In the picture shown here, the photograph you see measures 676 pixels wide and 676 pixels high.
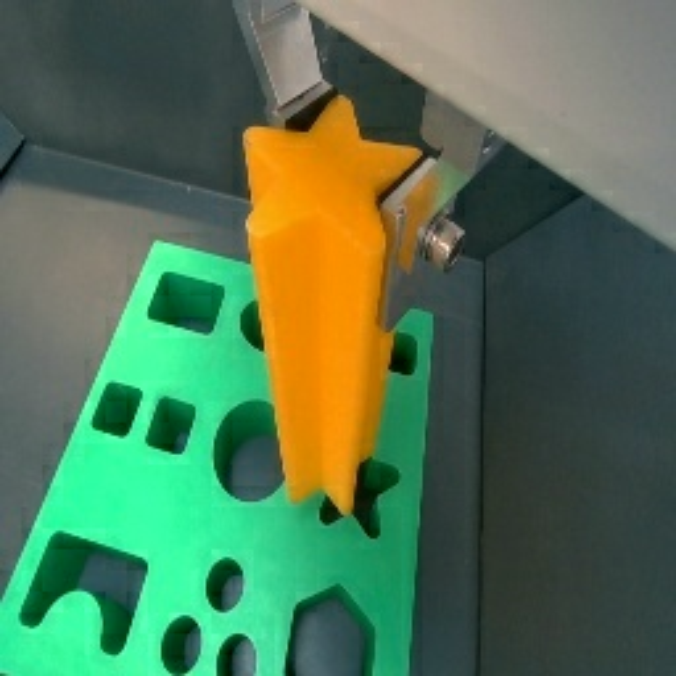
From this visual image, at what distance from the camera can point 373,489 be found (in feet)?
0.970

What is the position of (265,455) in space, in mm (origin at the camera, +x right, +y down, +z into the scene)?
(-50, 68, 316)

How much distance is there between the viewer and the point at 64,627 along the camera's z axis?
227 millimetres

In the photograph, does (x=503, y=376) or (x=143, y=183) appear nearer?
(x=503, y=376)

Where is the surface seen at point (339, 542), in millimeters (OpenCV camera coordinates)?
(5, 95, 253)

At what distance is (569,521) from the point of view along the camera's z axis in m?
0.262

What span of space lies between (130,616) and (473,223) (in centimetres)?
36.5

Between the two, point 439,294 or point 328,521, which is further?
point 439,294

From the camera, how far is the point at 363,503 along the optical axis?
0.979 ft

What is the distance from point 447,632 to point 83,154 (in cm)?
48.2

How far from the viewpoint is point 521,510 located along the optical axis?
0.288 m

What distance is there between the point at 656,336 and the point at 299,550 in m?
0.248

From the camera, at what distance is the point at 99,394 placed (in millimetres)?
282

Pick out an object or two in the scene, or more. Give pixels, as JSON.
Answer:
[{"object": "long orange-yellow plastic bar", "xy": [326, 320]}]

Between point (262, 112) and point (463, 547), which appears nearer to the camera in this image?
point (463, 547)

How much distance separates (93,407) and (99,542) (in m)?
0.069

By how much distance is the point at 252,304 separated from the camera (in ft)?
1.054

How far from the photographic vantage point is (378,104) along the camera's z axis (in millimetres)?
352
